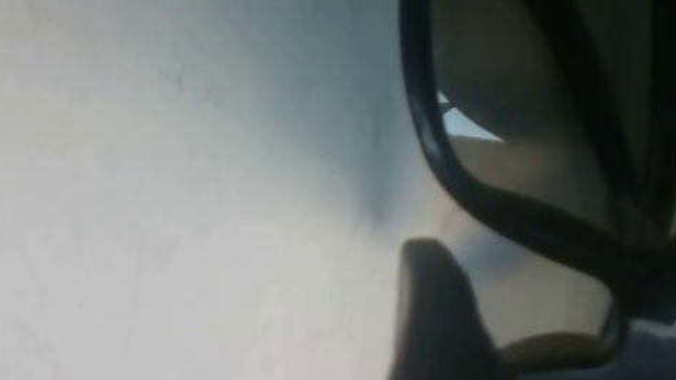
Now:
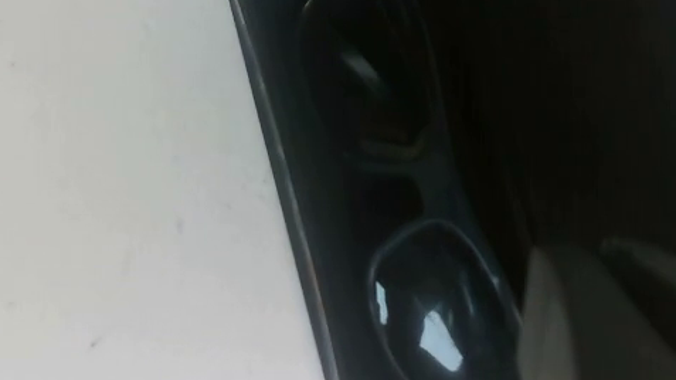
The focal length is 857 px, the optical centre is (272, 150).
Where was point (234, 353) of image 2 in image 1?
out of view
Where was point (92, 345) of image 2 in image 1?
out of view
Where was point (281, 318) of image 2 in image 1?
out of view
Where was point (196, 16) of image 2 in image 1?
out of view
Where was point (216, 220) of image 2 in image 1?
out of view
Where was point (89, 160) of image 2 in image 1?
out of view
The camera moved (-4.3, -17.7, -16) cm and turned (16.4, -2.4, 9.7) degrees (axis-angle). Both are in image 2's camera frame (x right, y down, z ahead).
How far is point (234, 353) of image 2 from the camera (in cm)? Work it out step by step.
Same point in image 1: out of view, so can't triangulate
Estimated depth ≈ 27.9 cm
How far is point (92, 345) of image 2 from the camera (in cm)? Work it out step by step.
Same point in image 1: out of view, so can't triangulate
Estimated depth ≈ 27.7 cm
